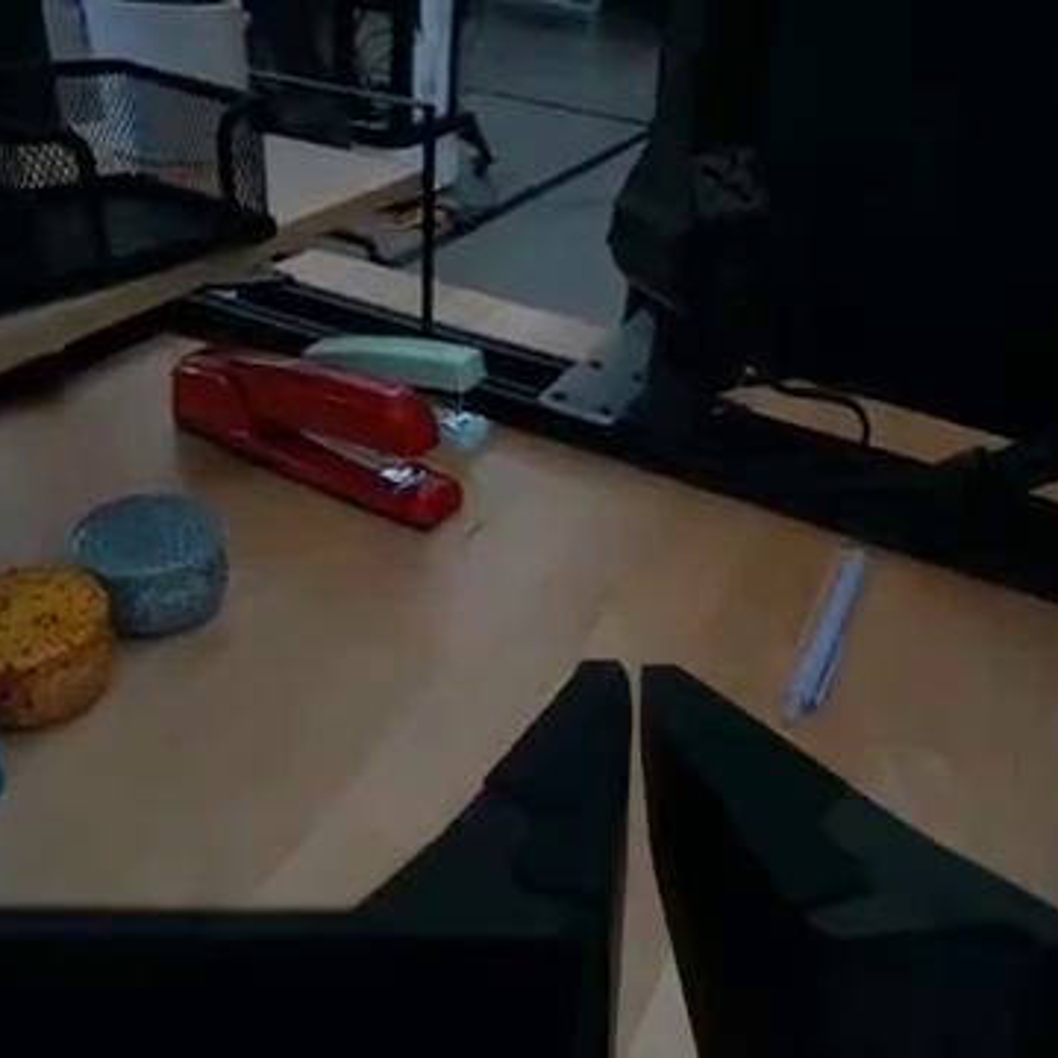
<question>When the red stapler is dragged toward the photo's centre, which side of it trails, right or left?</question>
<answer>left</answer>
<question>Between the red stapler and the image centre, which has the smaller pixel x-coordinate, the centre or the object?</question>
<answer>the object</answer>
